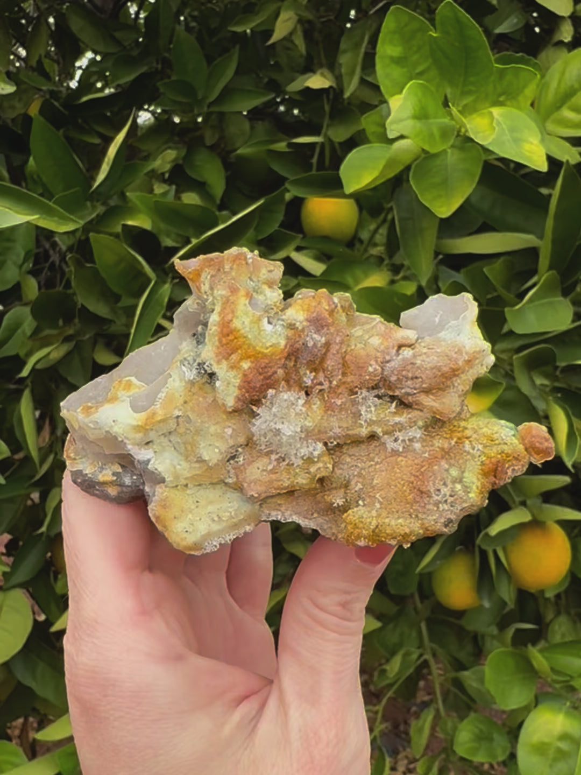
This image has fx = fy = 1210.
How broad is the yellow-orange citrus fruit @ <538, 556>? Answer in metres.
My estimate is 0.063 metres.

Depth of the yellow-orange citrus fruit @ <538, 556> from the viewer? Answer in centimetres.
About 104.8 centimetres.

